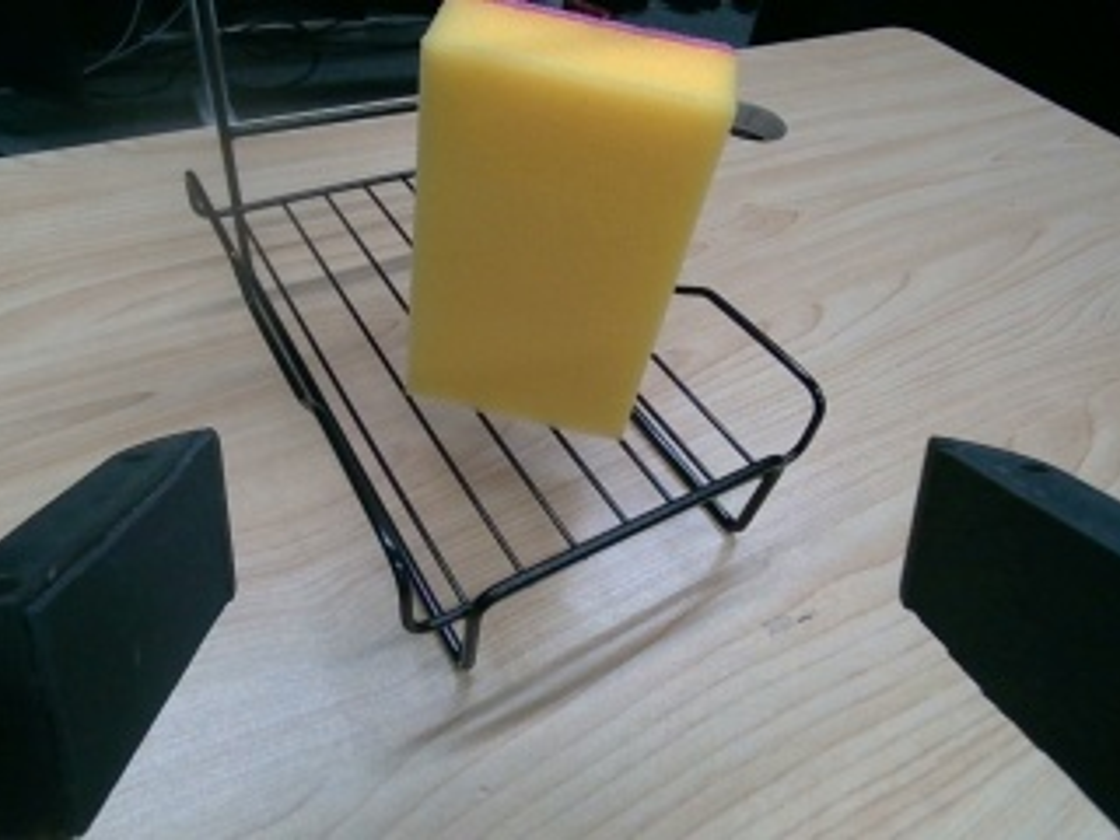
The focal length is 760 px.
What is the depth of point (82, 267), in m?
0.312
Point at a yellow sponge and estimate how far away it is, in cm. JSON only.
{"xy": [579, 110], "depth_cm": 16.5}
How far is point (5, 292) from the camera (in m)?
0.297
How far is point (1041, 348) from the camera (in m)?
0.353
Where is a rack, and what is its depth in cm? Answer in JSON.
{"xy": [498, 498], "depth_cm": 26.1}
